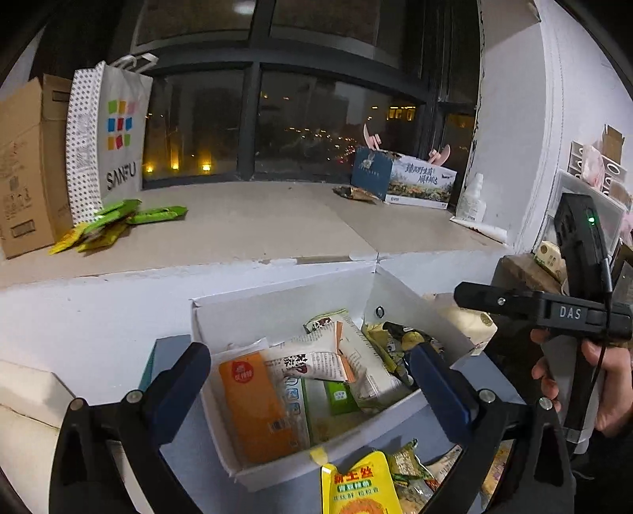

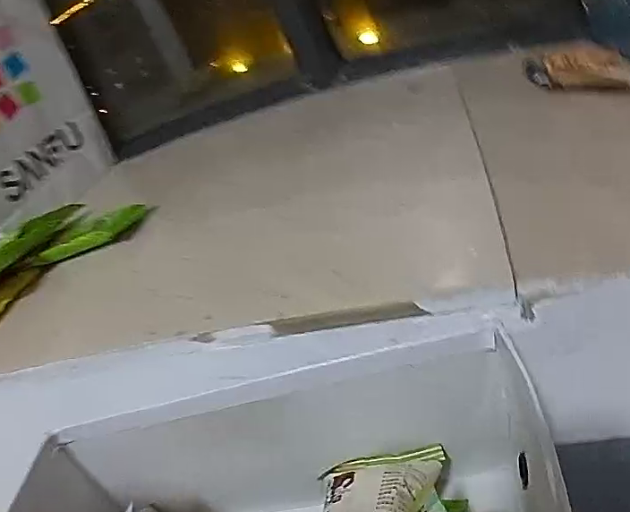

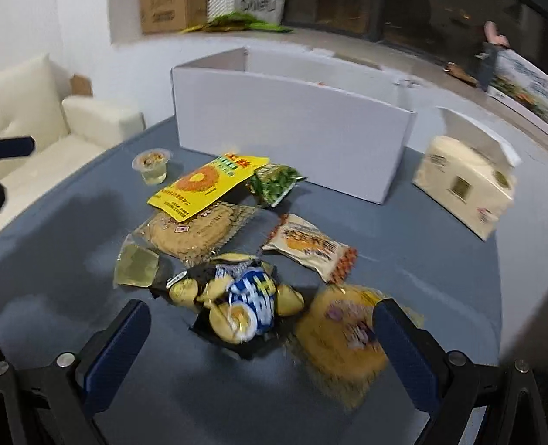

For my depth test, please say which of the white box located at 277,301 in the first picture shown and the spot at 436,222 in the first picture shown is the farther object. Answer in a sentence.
The more distant is the spot at 436,222 in the first picture shown.
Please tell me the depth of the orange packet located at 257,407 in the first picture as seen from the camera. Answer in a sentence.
It's 232 mm away.
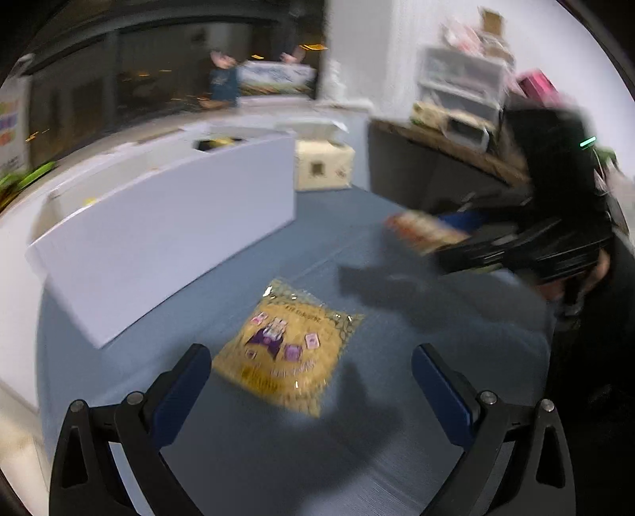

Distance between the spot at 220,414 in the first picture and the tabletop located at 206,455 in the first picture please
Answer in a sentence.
That's roughly 63 mm.
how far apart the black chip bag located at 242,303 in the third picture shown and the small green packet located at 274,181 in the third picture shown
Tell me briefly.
Roughly 146 mm.
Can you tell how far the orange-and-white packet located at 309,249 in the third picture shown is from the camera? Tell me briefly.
Roughly 225 mm from the viewpoint.
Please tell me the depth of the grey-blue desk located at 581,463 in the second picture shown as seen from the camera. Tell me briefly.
Maybe 308 mm.
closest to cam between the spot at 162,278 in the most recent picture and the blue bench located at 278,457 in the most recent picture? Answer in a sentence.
The blue bench located at 278,457 in the most recent picture is in front.
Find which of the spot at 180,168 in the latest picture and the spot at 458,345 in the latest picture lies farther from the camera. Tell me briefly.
the spot at 458,345 in the latest picture
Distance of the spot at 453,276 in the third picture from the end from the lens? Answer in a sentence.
It's roughly 302 mm from the lens.
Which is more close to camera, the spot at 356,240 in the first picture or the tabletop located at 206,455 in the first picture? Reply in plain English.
The tabletop located at 206,455 in the first picture, by the look of it.
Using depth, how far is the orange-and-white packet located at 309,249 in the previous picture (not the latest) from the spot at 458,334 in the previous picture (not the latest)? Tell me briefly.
Best guess: 167 mm.
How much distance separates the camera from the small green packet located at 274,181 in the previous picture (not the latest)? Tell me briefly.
About 261 mm from the camera.
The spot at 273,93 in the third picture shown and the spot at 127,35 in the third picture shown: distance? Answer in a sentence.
They're about 847 mm apart.
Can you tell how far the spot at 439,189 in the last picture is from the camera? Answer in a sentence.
That's 1123 mm.
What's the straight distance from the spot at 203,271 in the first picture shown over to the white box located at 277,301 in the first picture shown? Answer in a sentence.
I get 112 mm.
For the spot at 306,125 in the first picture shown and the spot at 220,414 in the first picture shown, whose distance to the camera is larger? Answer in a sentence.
The spot at 306,125 in the first picture shown sits farther back.
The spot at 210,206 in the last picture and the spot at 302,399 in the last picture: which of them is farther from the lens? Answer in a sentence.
I think the spot at 210,206 in the last picture.
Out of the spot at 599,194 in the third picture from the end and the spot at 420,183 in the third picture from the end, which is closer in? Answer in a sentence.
The spot at 599,194 in the third picture from the end is nearer.
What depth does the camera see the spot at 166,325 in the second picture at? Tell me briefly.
359 mm, roughly.
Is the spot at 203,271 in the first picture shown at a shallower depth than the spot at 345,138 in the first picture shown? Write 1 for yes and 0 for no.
1
